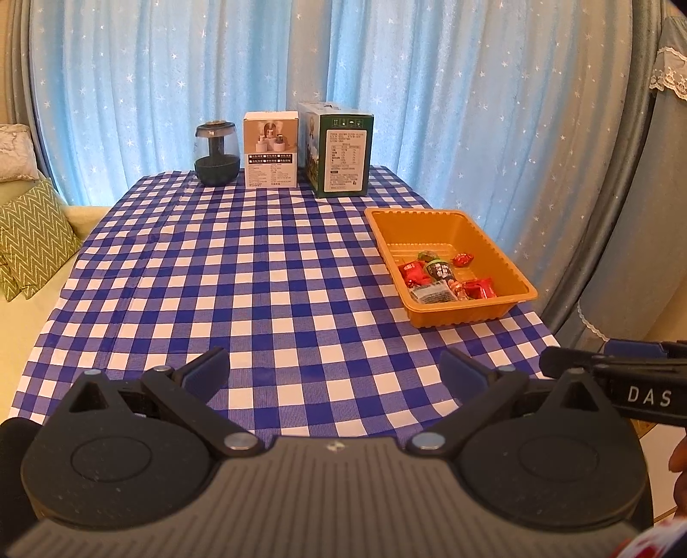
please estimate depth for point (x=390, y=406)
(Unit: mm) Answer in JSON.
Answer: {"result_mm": 335}
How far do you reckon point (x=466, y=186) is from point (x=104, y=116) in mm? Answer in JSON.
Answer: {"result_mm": 1467}
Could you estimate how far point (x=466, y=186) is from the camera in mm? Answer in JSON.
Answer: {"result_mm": 1059}
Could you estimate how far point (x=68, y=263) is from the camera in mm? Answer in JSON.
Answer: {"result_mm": 993}
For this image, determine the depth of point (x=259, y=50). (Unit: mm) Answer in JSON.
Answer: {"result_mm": 866}
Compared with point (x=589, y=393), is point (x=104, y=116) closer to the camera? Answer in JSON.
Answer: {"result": false}
